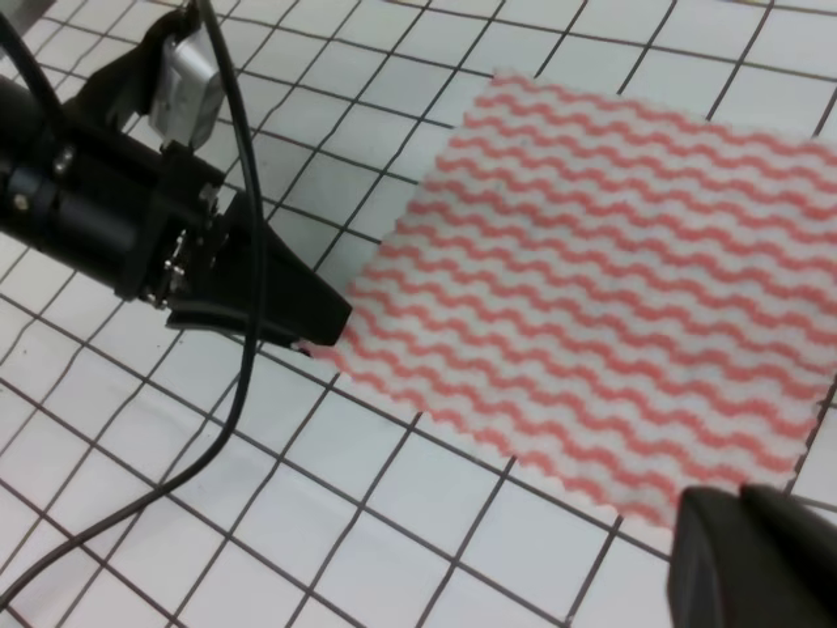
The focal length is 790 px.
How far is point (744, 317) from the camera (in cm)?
32.4
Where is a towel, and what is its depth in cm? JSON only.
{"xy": [599, 293], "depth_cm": 34.9}
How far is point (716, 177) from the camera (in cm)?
36.1
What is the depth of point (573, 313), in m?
0.348
